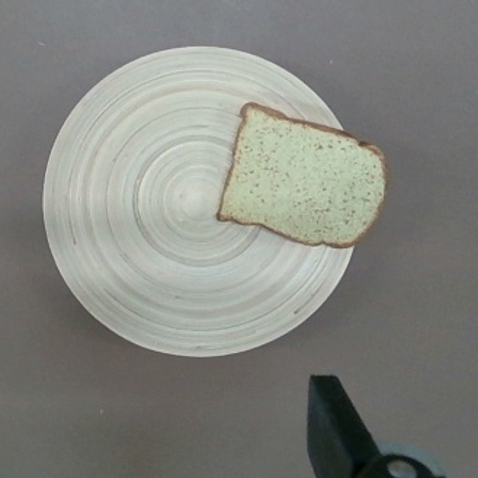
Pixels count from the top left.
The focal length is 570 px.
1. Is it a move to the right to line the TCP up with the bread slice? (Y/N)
Y
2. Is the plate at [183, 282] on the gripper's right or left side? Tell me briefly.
Hmm, right.
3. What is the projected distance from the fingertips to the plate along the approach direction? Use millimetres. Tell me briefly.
Roughly 395 millimeters.
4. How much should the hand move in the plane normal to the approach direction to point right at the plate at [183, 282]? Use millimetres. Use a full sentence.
It's 13 millimeters right and 82 millimeters down in the gripper's frame.
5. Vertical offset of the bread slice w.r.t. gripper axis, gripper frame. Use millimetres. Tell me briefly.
That's 23 millimeters up, gripper frame.
